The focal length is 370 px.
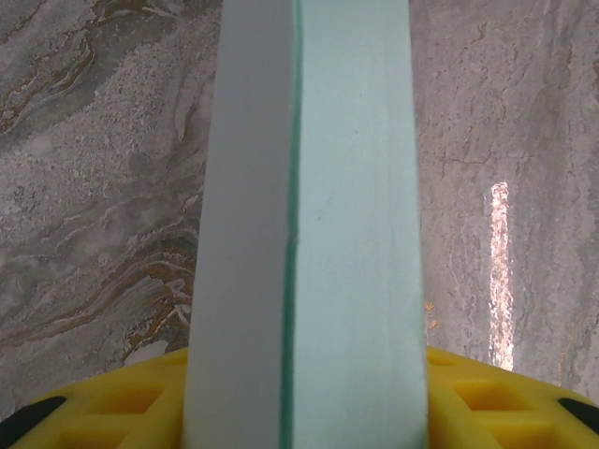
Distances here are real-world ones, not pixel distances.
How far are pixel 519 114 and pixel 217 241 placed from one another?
18.3 cm

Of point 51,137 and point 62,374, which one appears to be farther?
point 51,137

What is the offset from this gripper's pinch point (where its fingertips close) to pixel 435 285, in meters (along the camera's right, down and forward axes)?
(0.058, -0.008, 0.072)

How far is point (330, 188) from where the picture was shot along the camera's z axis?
0.206 feet

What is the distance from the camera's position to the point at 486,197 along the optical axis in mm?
174

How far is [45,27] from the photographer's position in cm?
21.0

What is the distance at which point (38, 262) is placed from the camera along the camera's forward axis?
6.86 inches

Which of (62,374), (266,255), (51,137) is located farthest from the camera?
(51,137)

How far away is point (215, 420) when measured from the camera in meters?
0.056

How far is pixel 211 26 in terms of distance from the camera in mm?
206

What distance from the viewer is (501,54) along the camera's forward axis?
0.194 metres

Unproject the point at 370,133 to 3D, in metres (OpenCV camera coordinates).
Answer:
(0.012, -0.017, 0.068)

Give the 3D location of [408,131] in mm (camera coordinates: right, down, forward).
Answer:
(20, -18, 71)

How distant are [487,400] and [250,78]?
0.254 ft

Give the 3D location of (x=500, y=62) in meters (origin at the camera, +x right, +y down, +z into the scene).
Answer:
(0.104, -0.087, 0.193)

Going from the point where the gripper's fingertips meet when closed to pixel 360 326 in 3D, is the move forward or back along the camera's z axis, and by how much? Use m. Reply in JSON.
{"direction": "back", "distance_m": 0.034}

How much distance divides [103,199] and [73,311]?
5.5 centimetres

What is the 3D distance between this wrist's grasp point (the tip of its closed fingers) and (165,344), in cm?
9.6

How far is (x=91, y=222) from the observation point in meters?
0.178

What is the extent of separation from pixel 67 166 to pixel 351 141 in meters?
0.178

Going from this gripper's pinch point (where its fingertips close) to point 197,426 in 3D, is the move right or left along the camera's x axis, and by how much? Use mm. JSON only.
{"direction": "left", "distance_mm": 18}

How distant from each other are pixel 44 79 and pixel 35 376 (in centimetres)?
15.5

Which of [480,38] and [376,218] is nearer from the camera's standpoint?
[376,218]

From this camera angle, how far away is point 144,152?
18.7 cm

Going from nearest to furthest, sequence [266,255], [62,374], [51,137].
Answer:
1. [266,255]
2. [62,374]
3. [51,137]

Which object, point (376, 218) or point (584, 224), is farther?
point (584, 224)

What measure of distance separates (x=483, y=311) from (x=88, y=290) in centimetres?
18.0
